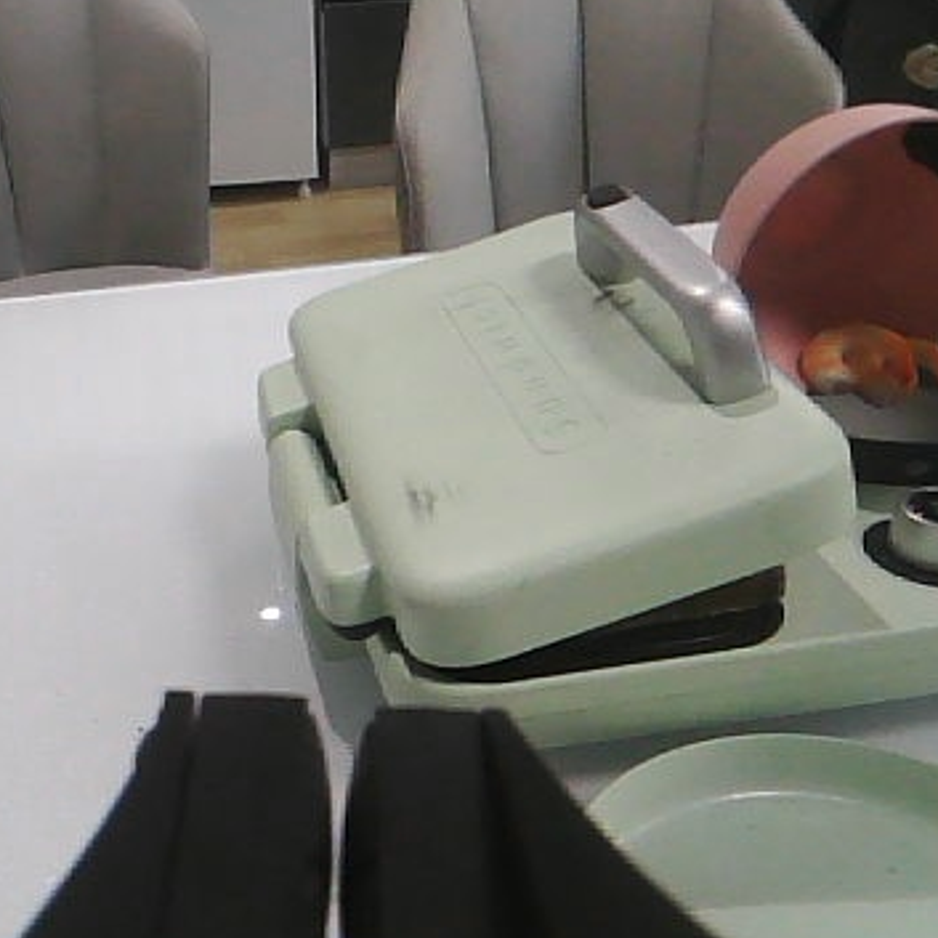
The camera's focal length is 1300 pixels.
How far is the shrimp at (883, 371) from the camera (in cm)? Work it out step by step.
Actual size ≈ 3.6 cm
Endpoints: (876, 405), (892, 330)
Size in pixels = √((892 - 876)² + (405 - 330)²) = 77 px
Distance from the camera = focal length × actual size / size in pixels = 1300 × 3.6 / 77 = 60.8 cm
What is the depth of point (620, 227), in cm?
51.3
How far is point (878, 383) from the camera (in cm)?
58.3
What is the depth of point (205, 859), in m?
0.089
